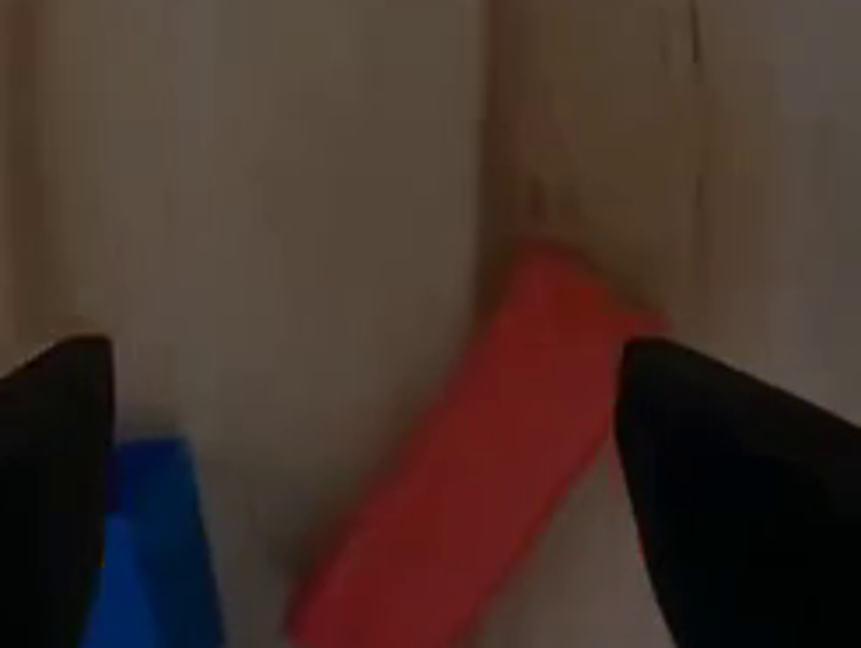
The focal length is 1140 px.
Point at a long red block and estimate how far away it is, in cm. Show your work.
Position in the image: (509, 436)
Edges: (412, 441), (540, 526)
Size in pixels = √((540 - 412)² + (526 - 441)²) = 154 px
Real size ≈ 2.3 cm
Depth = focal length × real size / size in pixels = 1140 × 2.3 / 154 = 17.0 cm
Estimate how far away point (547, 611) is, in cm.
19.0
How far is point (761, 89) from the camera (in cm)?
17.0
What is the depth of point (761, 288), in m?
0.17
